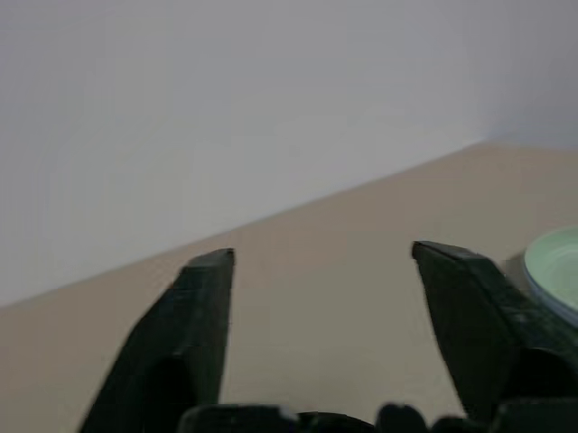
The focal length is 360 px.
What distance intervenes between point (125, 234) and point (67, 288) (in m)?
0.106

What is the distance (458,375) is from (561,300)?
314 mm

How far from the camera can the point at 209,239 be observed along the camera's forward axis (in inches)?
22.73

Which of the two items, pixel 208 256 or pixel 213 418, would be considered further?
pixel 208 256

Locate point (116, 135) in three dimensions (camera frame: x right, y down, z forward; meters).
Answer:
(-0.235, -0.112, 0.482)

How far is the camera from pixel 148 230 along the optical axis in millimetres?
543

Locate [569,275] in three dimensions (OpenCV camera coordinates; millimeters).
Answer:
(282, 58, 354)

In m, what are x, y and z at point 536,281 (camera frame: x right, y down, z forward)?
(0.236, 0.061, 0.336)

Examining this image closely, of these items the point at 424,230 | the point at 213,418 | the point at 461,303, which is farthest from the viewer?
the point at 424,230

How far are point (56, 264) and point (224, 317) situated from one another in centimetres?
51.3

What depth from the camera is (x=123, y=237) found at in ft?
1.734

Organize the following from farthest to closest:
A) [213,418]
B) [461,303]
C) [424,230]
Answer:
[424,230] > [461,303] > [213,418]

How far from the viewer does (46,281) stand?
49.4cm

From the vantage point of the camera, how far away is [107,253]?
524 mm

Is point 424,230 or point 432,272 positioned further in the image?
point 424,230

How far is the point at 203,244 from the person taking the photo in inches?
22.19

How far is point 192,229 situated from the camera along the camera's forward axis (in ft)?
1.905

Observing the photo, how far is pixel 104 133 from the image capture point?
475 millimetres

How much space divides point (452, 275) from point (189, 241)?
54.3 centimetres

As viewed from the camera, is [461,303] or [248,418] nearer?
[248,418]

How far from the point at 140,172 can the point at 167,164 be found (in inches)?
1.57

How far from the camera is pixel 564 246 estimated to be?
0.393m
